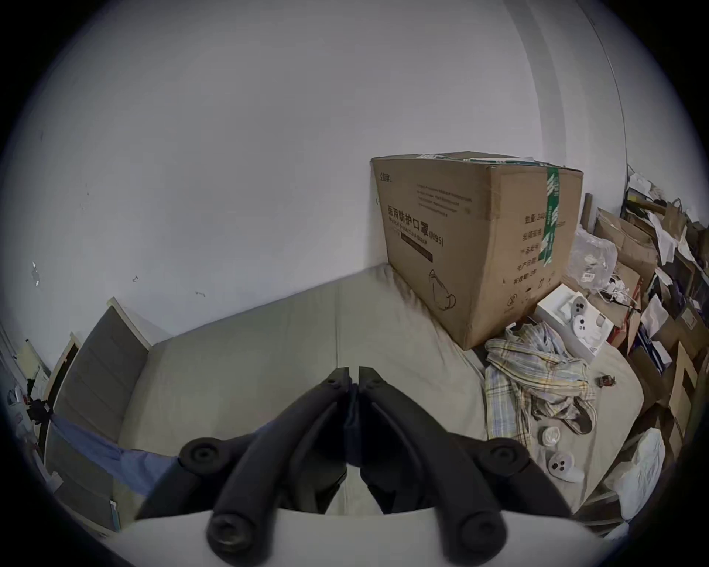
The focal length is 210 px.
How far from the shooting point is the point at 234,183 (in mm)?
659

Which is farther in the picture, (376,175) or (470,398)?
(376,175)

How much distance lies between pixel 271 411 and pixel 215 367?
0.345 metres

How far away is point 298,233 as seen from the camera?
83.7cm

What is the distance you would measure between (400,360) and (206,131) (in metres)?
1.041

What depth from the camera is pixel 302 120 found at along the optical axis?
614 millimetres

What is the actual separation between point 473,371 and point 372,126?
0.925 metres

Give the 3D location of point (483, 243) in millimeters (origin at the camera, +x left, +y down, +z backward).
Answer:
(-258, -82, -364)

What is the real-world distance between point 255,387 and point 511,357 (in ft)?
2.390

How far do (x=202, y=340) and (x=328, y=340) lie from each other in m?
0.638

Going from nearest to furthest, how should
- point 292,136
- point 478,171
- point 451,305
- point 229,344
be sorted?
1. point 478,171
2. point 451,305
3. point 292,136
4. point 229,344

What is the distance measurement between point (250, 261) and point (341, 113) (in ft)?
2.335

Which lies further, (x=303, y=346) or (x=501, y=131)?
(x=501, y=131)

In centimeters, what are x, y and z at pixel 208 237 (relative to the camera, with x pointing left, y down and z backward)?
(60.2, -19.2, -72.1)

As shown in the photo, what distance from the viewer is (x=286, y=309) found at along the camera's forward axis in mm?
869

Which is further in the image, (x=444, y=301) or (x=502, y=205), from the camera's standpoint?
(x=444, y=301)

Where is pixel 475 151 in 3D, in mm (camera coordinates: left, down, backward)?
(-613, -669, -809)

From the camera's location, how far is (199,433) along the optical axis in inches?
16.53

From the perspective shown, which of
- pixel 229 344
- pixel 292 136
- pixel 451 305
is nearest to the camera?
pixel 451 305

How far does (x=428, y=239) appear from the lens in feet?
1.900

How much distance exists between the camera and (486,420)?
1.177ft

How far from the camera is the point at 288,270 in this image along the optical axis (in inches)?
35.57

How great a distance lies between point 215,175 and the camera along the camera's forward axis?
0.615m
